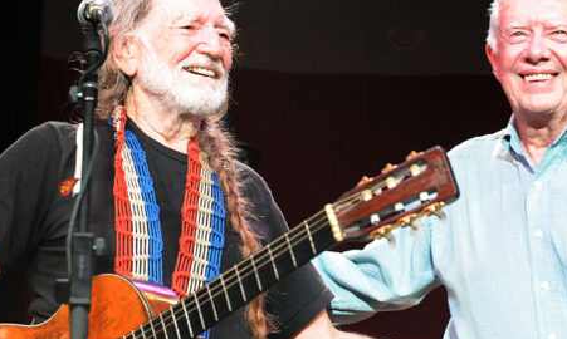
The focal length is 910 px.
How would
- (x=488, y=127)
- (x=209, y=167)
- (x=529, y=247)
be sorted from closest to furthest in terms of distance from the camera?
(x=529, y=247) → (x=209, y=167) → (x=488, y=127)

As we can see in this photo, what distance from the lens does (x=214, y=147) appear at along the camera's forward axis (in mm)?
3020

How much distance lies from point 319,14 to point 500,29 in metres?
2.37

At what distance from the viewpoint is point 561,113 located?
8.42ft

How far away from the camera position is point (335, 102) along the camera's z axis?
16.3 feet

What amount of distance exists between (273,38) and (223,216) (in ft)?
7.72

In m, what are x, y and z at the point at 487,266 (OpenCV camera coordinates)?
(0.57, 0.27, 2.55)

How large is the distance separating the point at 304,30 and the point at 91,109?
2922mm

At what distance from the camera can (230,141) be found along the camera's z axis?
327 cm

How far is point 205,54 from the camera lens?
2.93 m

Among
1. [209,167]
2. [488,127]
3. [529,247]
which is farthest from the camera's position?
[488,127]

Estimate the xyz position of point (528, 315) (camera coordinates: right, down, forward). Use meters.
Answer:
(0.66, 0.39, 2.43)

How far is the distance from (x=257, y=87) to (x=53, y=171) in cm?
240

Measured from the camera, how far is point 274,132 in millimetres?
4955

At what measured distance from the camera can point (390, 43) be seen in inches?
194

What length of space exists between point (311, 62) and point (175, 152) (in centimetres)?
218

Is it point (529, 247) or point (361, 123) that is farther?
point (361, 123)

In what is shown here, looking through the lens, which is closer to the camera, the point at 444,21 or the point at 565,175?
the point at 565,175

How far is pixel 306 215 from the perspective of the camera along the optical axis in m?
4.88

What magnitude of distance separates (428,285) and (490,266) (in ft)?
1.04

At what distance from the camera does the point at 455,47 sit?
4.85m

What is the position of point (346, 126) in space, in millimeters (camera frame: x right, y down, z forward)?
(341, -235, 4919)

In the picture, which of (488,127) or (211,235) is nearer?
(211,235)
